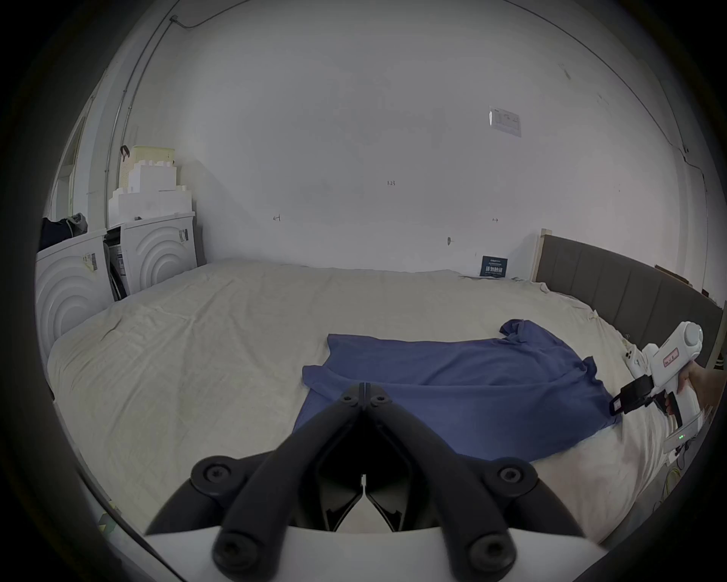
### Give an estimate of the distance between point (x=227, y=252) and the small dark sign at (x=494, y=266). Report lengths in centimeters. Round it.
168 cm

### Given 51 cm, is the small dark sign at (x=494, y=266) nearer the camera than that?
No

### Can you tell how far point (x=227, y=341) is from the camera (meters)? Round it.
The camera is 0.42 m from point (x=227, y=341).

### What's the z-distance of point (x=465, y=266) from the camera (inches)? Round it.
I'd say 45 in.

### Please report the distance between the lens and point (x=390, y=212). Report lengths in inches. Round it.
Looks like 42 in.

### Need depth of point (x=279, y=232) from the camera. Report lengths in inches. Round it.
46 in, roughly.

